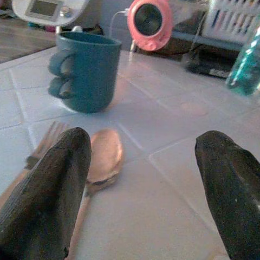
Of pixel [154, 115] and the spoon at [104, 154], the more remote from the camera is pixel [154, 115].
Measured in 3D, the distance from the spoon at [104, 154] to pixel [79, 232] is 7.4 centimeters.
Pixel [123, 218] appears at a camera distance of 15.7 centimeters.
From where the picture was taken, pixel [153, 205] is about 17.3 centimeters away.
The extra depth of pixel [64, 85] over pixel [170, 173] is 4.9 centimeters.
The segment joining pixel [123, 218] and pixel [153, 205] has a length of 2.8 centimeters.
